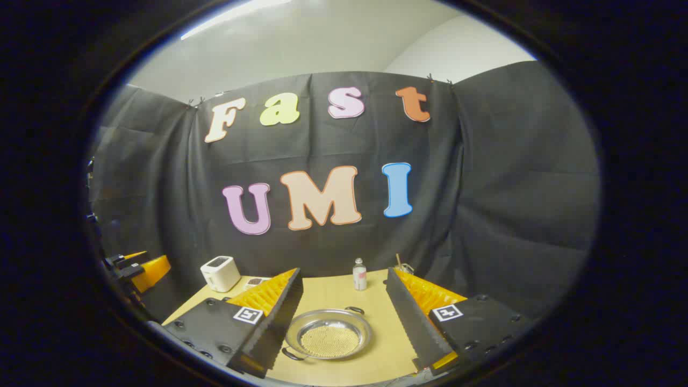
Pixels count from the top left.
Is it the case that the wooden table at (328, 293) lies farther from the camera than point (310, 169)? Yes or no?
No
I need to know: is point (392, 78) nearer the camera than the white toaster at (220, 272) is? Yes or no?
No
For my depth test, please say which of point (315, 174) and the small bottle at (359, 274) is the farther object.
Point (315, 174) is more distant.
